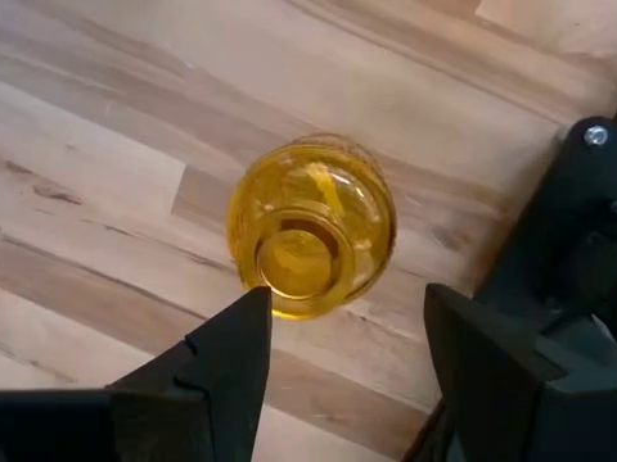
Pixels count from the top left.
Of the point at (489, 345) and the point at (301, 108), the one sitting further away is the point at (301, 108).
As for the point at (217, 146) and the point at (581, 241), the farther away is the point at (217, 146).
The distance between the camera and the point at (176, 236) comes out to 25.8 cm.
Relative to the camera, the point at (17, 275) sits at a depth of 27.8 cm.
The z-distance from the camera to the point at (480, 247) is 23.9 cm.
Straight-line distance, the point at (581, 241) to the point at (480, 247): 5.4 cm.
